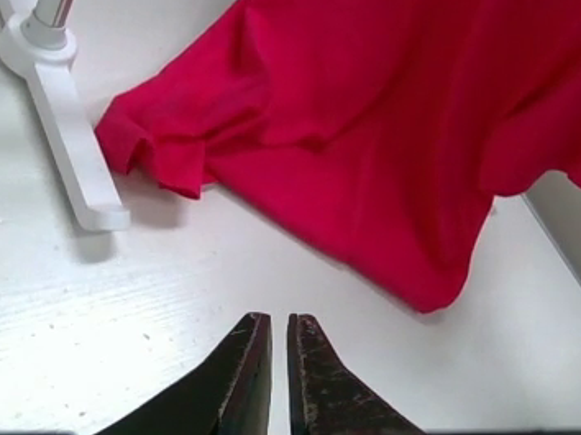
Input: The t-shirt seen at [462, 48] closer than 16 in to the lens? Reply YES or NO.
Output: NO
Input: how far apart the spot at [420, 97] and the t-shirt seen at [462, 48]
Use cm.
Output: approximately 6.0 cm
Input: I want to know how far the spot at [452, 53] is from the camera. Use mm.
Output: approximately 604 mm
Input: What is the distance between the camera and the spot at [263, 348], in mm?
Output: approximately 135 mm
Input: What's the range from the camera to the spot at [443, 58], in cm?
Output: approximately 61.6 cm
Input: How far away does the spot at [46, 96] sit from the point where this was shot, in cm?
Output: approximately 49.8 cm
